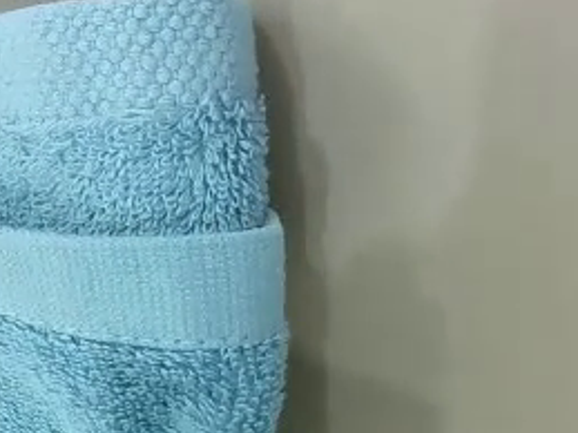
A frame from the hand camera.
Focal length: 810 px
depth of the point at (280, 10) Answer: I'd estimate 5.6 in.
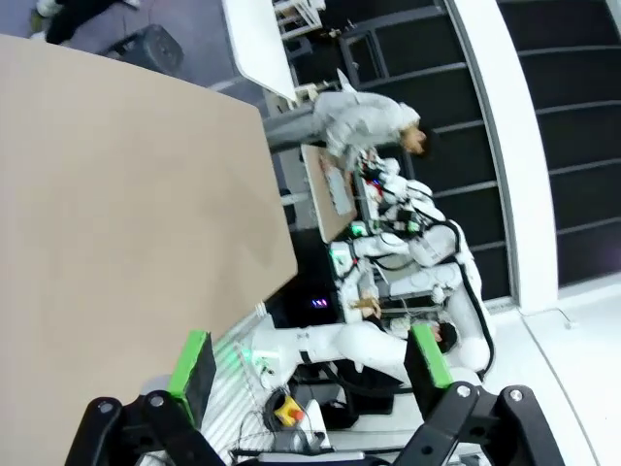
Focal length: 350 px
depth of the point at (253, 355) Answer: I'd estimate 41.2 in.
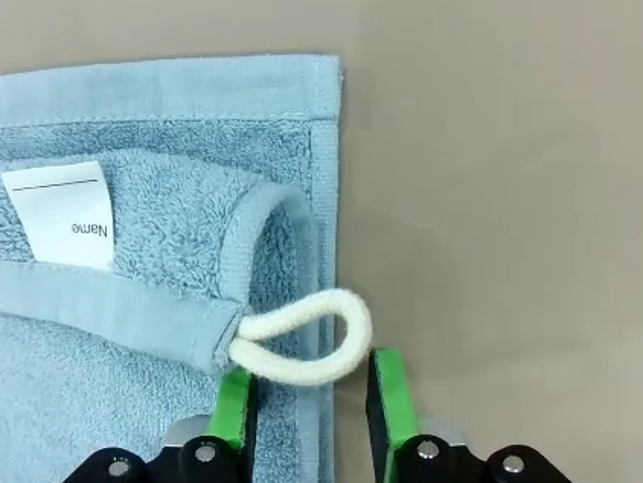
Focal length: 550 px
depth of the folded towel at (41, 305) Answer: I'd estimate 6.2 in.
